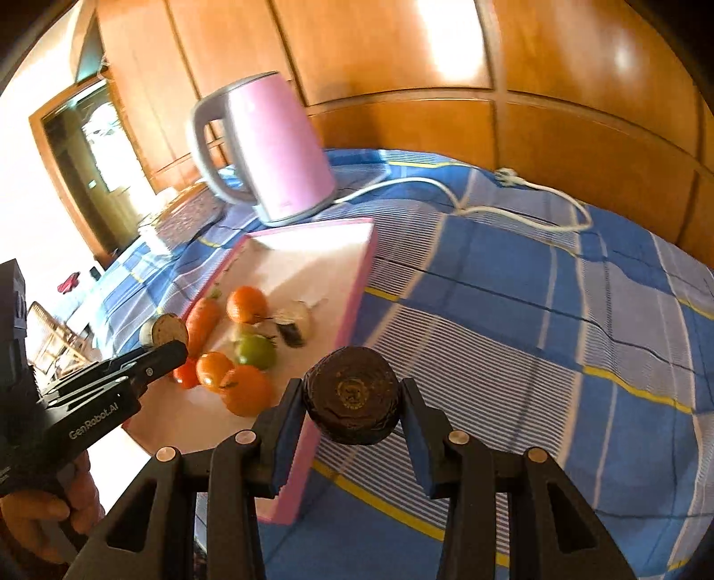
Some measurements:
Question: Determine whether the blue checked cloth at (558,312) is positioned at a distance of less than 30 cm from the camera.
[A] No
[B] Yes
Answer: B

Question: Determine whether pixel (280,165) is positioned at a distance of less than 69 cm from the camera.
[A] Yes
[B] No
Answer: A

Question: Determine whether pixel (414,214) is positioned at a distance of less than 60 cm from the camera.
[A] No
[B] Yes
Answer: B

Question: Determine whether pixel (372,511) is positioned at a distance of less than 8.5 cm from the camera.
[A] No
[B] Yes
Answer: A

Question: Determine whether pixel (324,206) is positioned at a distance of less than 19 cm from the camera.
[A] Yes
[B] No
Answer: B

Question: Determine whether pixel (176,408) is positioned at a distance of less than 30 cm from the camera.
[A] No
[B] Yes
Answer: B

